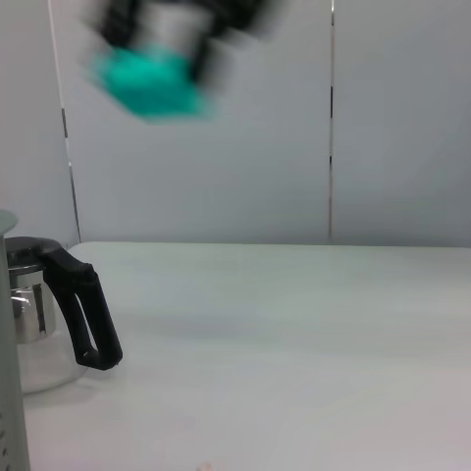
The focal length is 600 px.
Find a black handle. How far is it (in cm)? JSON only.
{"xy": [72, 280], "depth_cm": 47.2}
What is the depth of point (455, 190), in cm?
78.1
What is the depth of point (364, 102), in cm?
77.4
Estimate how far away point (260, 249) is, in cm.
82.1
